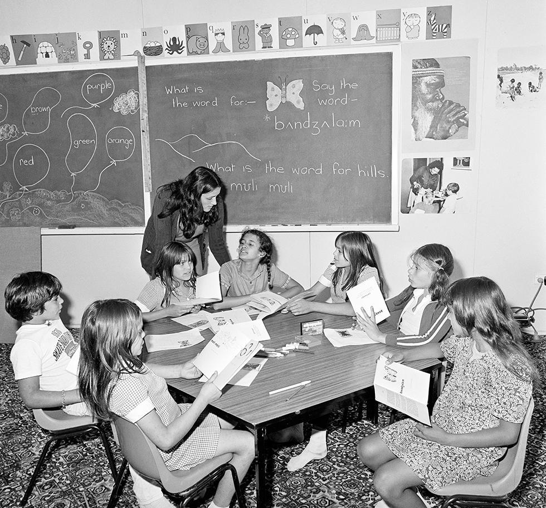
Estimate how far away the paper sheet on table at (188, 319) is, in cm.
286.9
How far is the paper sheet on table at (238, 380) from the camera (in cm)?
214.0
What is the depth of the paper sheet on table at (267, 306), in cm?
295.7
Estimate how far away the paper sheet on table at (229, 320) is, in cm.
273.8
